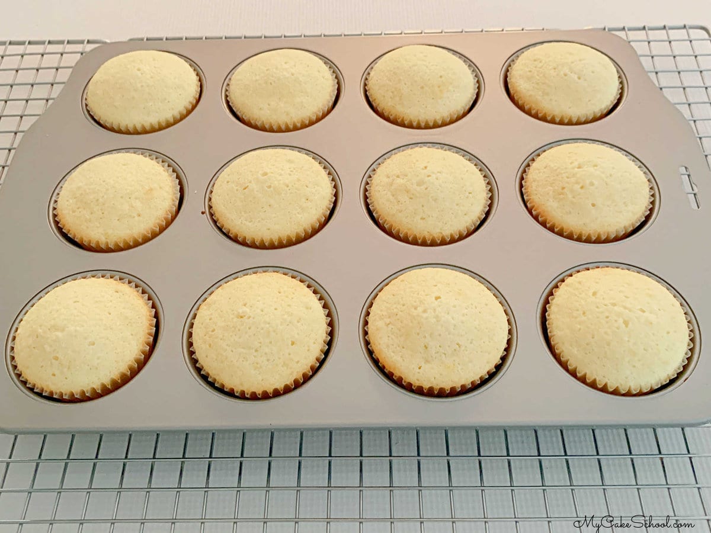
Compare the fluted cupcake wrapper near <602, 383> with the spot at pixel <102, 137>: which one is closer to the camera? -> fluted cupcake wrapper near <602, 383>
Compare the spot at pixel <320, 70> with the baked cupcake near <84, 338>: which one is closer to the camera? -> baked cupcake near <84, 338>
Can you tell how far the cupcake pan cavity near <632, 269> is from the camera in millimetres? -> 344
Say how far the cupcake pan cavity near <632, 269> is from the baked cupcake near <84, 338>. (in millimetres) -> 247
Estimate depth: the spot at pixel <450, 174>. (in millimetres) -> 363
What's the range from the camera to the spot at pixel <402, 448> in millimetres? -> 339
